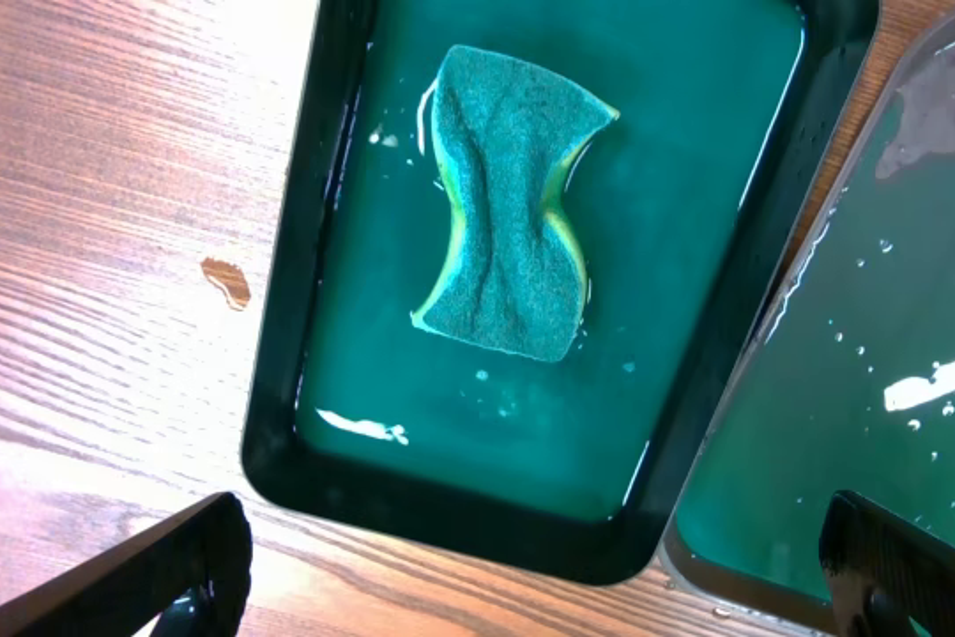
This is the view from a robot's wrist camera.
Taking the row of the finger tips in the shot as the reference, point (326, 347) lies above it.
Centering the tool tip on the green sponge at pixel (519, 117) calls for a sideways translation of 6 mm to the left.
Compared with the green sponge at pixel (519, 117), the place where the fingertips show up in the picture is lower.
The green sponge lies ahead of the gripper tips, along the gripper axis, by 151 mm.
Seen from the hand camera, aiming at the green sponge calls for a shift up.
